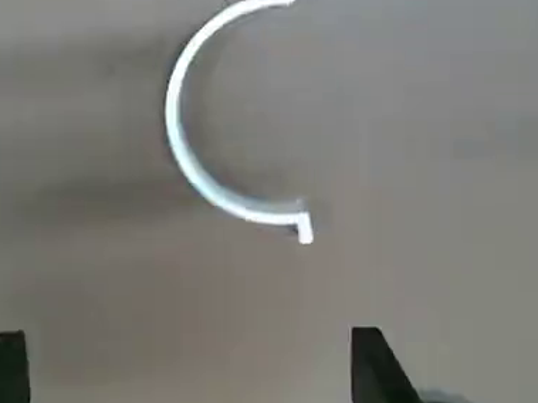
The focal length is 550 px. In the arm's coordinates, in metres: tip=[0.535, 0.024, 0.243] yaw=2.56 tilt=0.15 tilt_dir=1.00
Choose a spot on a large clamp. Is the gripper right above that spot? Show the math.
Large clamp: pixel (175, 112)
Where the gripper would land: (212, 128)
Gap right in the image ~ -0.025 m
Gap up in the image ~ 0.014 m
Image right, in the arm's axes = (cos(yaw), sin(yaw)) = (cos(2.56), sin(2.56)) = (-0.836, 0.549)
Image up, in the arm's axes = (-sin(yaw), cos(yaw)) = (-0.549, -0.836)
Move = gap right * image right + gap up * image up = -0.025 * (-0.836, 0.549) + 0.014 * (-0.549, -0.836) = (0.013, -0.025) m
Target = tip + move = (0.535, 0.024) + (0.013, -0.025) = (0.548, -0.001) m
Distance to move = sqrt(0.013**2 + (-0.025)**2) = 0.028 m
Lined up (within 0.02 m)? 0.028 >= 0.02, so no
